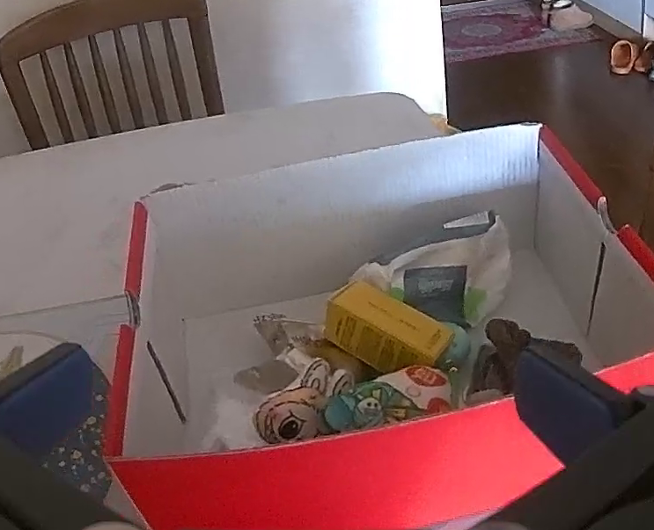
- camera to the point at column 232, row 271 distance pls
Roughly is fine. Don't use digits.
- Four hundred sixty-one millimetres
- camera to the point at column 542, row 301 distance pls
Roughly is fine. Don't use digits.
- Four hundred fifty millimetres
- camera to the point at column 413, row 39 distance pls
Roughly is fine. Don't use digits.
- One thousand four hundred forty-two millimetres
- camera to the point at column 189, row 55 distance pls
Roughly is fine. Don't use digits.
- One thousand two hundred ninety-eight millimetres
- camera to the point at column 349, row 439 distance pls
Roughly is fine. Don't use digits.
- Two hundred fifty-eight millimetres
